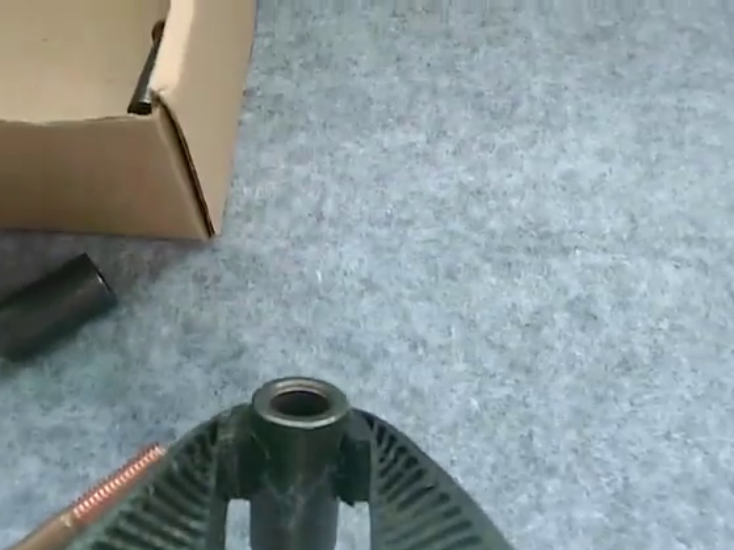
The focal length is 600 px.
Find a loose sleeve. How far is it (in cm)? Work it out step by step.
Pixel: (50, 305)
Opposite edges: (27, 285), (59, 341)
Size in the image = √((59 - 27)² + (341 - 285)²) = 64 px
Real size ≈ 1.8 cm
Distance from the camera = focal length · real size / size in the image = 600 · 1.8 / 64 = 16.9 cm
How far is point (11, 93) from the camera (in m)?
0.221
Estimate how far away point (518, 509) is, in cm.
16.4
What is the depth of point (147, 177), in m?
0.159
